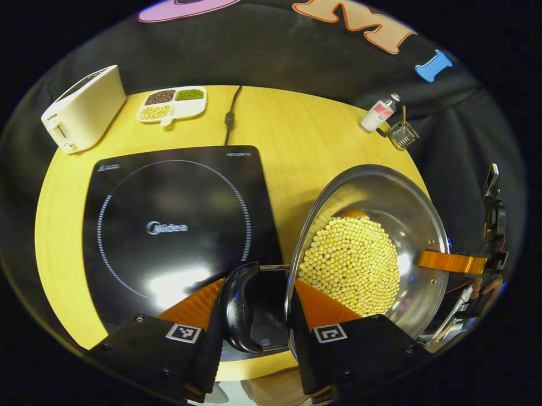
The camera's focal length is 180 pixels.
Ranking the small bottle at x=378, y=114 and the surface at x=236, y=313 by depth, the farther comes out as the small bottle at x=378, y=114.
In camera coordinates, the steel pot at x=376, y=197 has a depth of eight inches.
The actual distance between the black induction cooktop at x=167, y=225 and the surface at x=310, y=167 is close to eleven inches.
Relative to the camera, the black induction cooktop at x=167, y=225 sits at a depth of seven inches.
The range from the camera to the surface at x=187, y=193 is eight inches.
The camera depth at the surface at x=308, y=200 is twelve inches.
Comparing the surface at x=338, y=292 and the surface at x=206, y=339, the smaller distance from the camera belongs to the surface at x=206, y=339.
Along the camera's viewing axis, the surface at x=310, y=167 is thirteen inches out.
